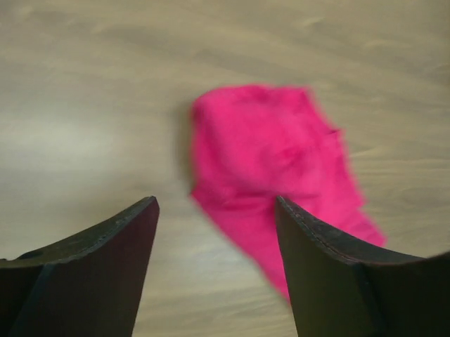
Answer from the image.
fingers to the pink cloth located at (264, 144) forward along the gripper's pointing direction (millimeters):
129
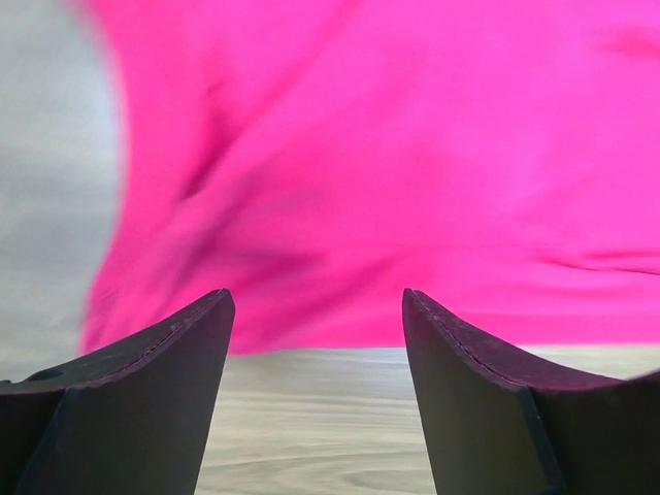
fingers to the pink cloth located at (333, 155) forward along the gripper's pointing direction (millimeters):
86
